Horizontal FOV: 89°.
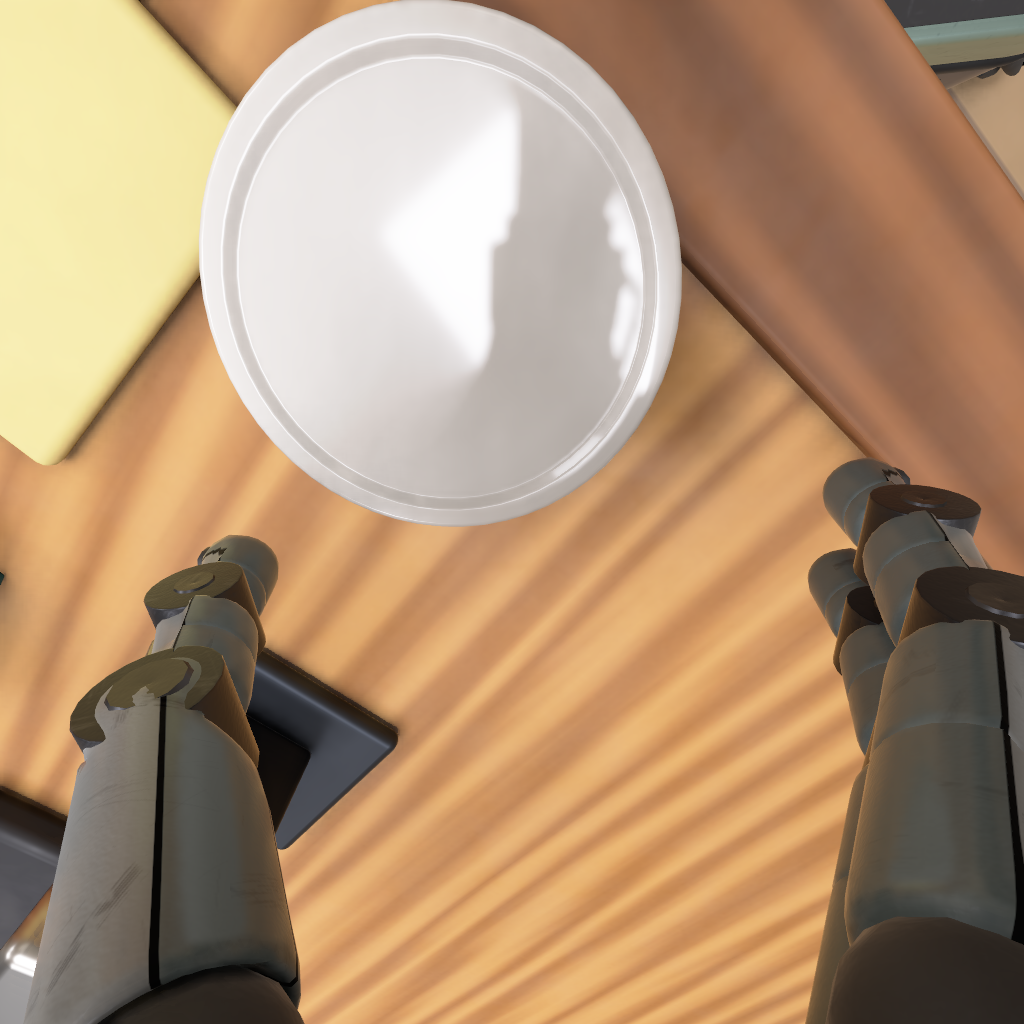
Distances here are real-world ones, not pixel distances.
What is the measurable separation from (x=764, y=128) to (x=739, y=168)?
0.012 metres

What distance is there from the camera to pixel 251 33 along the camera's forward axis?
159 mm

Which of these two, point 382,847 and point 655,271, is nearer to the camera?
point 655,271

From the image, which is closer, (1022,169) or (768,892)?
(768,892)

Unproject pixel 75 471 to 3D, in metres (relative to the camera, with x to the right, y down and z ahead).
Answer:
(-0.188, -0.017, 0.223)

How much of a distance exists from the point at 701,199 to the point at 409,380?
12.2 cm

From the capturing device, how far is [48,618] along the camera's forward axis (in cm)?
25.7

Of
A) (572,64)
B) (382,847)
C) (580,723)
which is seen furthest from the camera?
(382,847)

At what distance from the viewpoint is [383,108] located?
0.294 feet

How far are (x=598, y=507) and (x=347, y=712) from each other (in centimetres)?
16.5

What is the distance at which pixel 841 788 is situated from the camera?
28.5 cm

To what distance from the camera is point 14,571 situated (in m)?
0.246

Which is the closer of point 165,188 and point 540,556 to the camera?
point 165,188

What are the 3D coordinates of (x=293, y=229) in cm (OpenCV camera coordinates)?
(-4.1, -5.3, 9.8)

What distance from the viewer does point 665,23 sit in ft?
0.483

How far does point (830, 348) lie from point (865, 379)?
0.018m

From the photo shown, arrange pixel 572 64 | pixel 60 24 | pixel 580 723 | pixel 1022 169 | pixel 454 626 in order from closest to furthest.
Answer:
pixel 572 64
pixel 60 24
pixel 454 626
pixel 580 723
pixel 1022 169

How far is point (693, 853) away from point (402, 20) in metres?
0.388

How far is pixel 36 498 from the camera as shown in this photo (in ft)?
0.751

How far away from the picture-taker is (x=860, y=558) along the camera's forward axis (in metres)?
0.099

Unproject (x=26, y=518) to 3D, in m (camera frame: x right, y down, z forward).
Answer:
(-0.219, 0.003, 0.233)

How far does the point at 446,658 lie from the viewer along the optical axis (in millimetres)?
258

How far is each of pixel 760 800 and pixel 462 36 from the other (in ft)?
1.148
